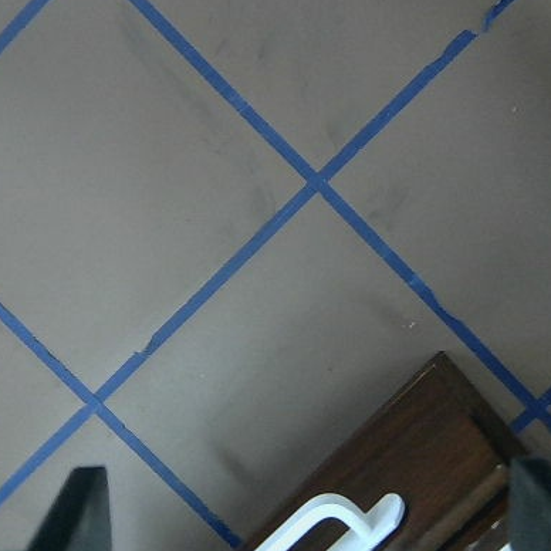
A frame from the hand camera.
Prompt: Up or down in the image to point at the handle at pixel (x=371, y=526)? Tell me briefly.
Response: In the picture, down.

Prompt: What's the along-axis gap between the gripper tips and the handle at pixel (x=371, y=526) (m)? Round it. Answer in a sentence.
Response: It's 0.17 metres.

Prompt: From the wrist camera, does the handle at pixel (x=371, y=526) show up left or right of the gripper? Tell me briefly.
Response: Right, judging by the image.

